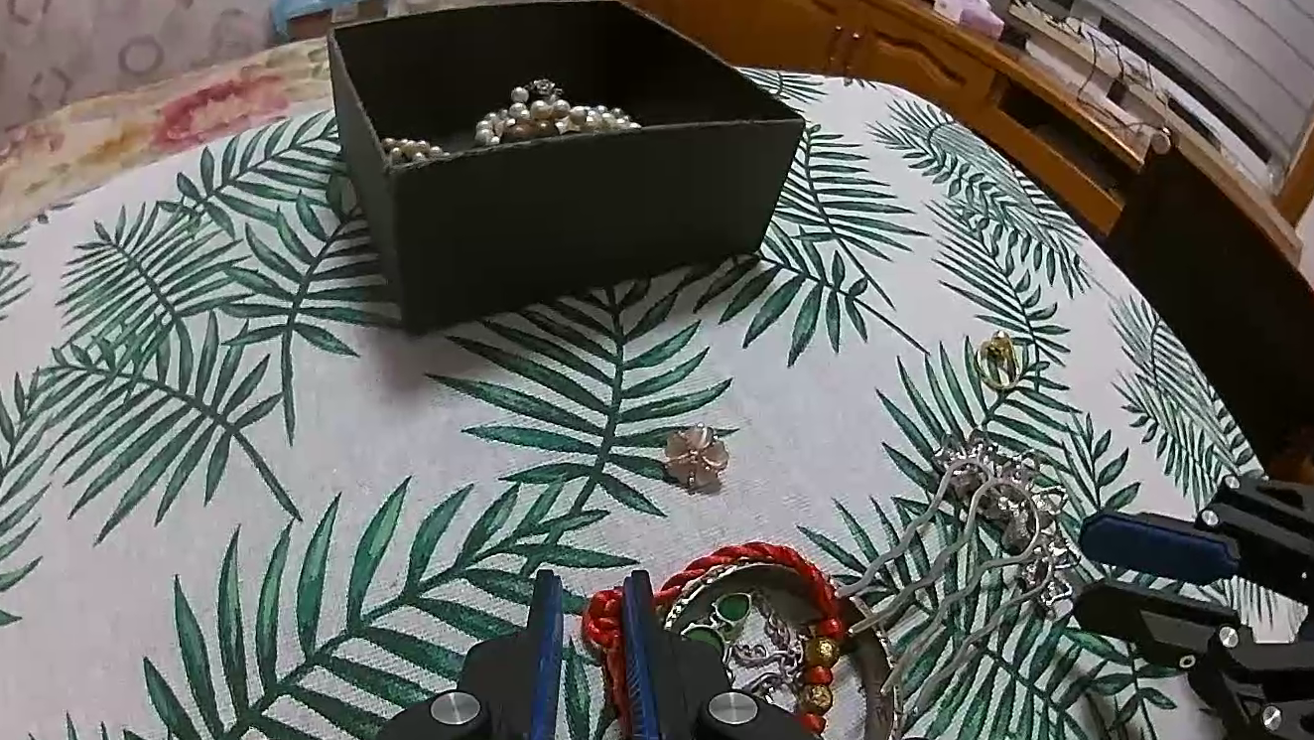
Where is the silver hair comb relative to the black box at (x=595, y=231) in the image, left or right?
A: right
B: left
A
With the leaf-print cloth at (x=198, y=460) as reference, choose right or left: where is the wooden sideboard at (x=893, y=33) in the image?
A: left
B: right
B
Which way, closer to the camera or farther from it, must the wooden sideboard at (x=893, y=33) be carried to arrive at the black box at (x=595, y=231)?
A: closer
B: farther
A
Is the black box at (x=595, y=231) down or up from the wooden sideboard at (x=893, y=33) as it appears in the image?
A: up
B: down
B
The silver hair comb is the target. Does the wooden sideboard at (x=893, y=33) need to go farther from the camera or closer to it to reach it? Choose one.
A: farther
B: closer
B
Given that the leaf-print cloth at (x=198, y=460) won't move, must the pink flower brooch go left or right to reach it?
A: left
B: right
A
For moving the black box at (x=595, y=231) to the silver hair comb, state the direction in the image: up or down.
A: up
B: down
B
